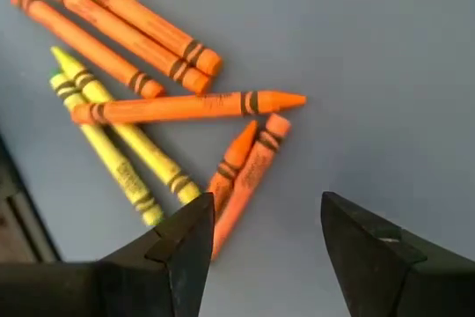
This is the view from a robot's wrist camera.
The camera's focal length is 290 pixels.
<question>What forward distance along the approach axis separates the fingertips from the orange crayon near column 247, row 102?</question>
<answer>1.3cm.</answer>
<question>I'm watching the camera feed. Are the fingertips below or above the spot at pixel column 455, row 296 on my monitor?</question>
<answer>Above.</answer>
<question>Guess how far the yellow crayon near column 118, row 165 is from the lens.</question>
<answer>12.6cm.</answer>
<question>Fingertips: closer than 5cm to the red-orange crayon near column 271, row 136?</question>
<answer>Yes.</answer>
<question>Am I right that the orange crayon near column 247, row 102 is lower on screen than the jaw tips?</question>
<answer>No.</answer>
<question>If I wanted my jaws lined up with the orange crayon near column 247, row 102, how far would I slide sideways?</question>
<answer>Left: 0.9cm.</answer>
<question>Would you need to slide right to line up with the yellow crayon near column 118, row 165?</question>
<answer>No.</answer>
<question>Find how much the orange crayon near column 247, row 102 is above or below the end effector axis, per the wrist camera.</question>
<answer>Up: 3.7cm.</answer>
